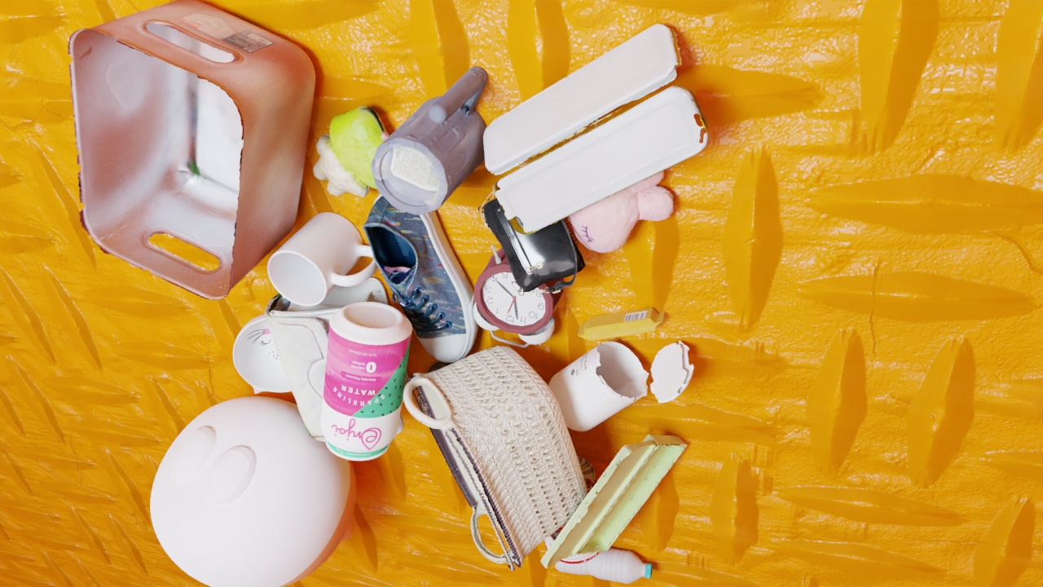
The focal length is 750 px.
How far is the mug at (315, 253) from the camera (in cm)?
86.2
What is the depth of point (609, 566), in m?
1.044
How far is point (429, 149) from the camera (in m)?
0.678
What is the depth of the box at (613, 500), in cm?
89.0
